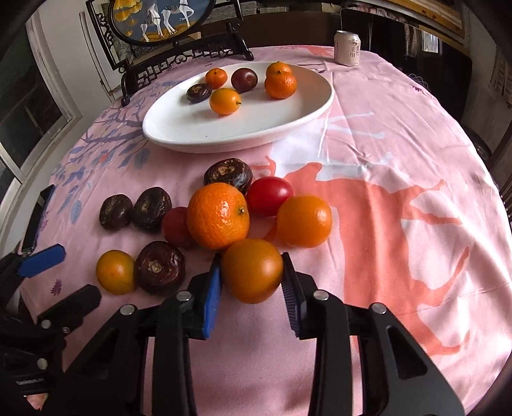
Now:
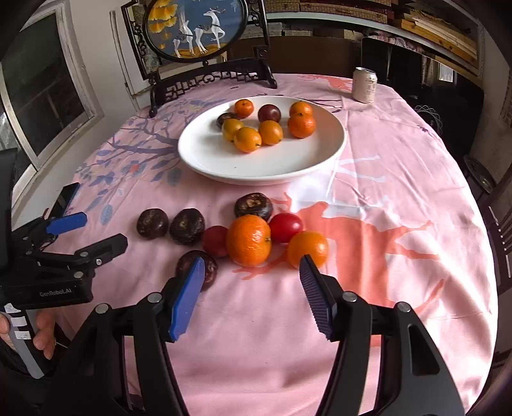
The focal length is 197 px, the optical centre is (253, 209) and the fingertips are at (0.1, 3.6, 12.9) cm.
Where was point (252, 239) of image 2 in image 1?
[215, 213]
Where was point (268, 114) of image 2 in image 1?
[243, 79]
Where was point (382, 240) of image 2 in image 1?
[395, 203]
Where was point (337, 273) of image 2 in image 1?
[343, 250]
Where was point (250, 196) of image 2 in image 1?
[222, 162]
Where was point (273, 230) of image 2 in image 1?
[252, 200]
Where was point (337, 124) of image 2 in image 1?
[321, 80]
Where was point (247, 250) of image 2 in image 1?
[212, 229]
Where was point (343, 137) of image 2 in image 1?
[330, 92]
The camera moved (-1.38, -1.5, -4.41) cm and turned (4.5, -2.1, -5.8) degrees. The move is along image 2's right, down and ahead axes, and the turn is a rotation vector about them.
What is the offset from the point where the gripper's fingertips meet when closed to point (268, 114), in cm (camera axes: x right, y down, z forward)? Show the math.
Match in image 1: (243, 79)
Lens distortion: too large to triangulate
Depth by eye: about 30.2 cm
Right of the camera: about 2.5 cm
Down from the camera: about -15.7 cm
Offset = (right, down, depth) - fingertips = (2.5, -15.7, 30.2) - (0.1, 3.6, 12.9) = (2.4, -19.3, 17.3) cm
Between the fingers? no
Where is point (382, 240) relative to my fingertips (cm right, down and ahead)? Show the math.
Match in image 1: (395, 203)
Lens distortion: large, but it mostly cancels out here
With the camera's turn undone = (395, 203) rotated by (-4.5, 2.1, 5.8) degrees = (406, 234)
Parallax in x = 406 - 382 = 24 px
Pixels from centre = 406 - 253 = 153 px
Depth = (focal length * move right - pixels from centre * move ahead) / parallax = (197 * (-1.38) - 153 * (-4.41)) / 24 = (-271.86 - (-674.73)) / 24 = 402.87 / 24 = 16.8 cm
Right of the camera: about 13.2 cm
Down from the camera: about 3.2 cm
Offset = (right, down, depth) - fingertips = (13.2, 3.2, 16.8) - (0.1, 3.6, 12.9) = (13.1, -0.4, 3.9) cm
Between the fingers? no
